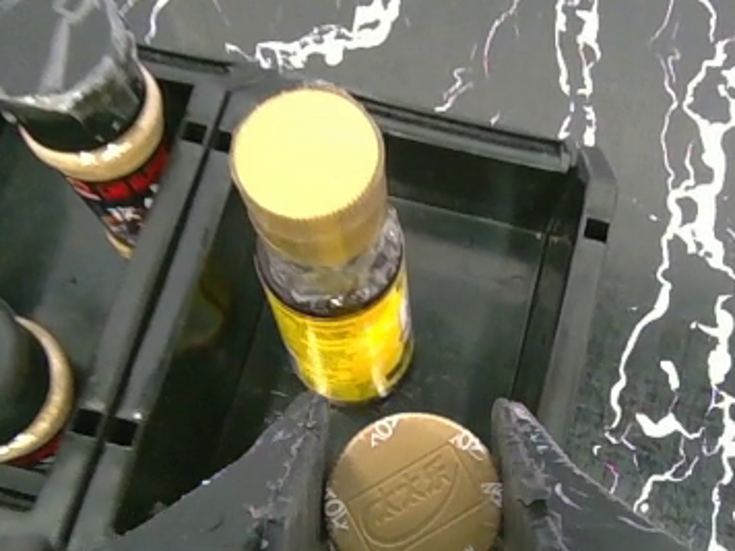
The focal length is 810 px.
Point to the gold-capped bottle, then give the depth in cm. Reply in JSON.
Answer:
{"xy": [413, 506], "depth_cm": 12.1}

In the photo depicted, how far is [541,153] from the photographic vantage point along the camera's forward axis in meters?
0.282

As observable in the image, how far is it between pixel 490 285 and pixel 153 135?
0.133 meters

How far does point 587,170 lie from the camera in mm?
246

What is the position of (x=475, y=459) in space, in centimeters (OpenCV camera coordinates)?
(1.7, 2.8, 12.3)

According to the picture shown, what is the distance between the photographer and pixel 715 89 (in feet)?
1.087

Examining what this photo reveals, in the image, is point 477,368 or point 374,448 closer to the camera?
point 374,448

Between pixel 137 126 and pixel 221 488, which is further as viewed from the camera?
pixel 137 126

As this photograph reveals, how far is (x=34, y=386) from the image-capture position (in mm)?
204

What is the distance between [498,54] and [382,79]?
0.050 metres

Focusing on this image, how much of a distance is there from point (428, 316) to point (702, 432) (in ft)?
0.366

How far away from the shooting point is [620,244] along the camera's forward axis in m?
0.312

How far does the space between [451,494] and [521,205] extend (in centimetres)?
19.4

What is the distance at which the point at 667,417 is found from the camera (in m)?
0.291

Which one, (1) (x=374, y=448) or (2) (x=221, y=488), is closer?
(2) (x=221, y=488)

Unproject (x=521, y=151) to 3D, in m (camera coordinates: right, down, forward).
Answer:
(0.054, -0.043, 0.281)

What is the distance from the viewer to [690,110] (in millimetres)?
329

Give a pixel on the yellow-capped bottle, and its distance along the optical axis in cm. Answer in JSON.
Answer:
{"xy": [316, 242], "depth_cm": 16.2}

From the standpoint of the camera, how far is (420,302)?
1.003 ft

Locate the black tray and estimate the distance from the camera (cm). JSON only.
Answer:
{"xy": [583, 242], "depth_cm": 22.9}
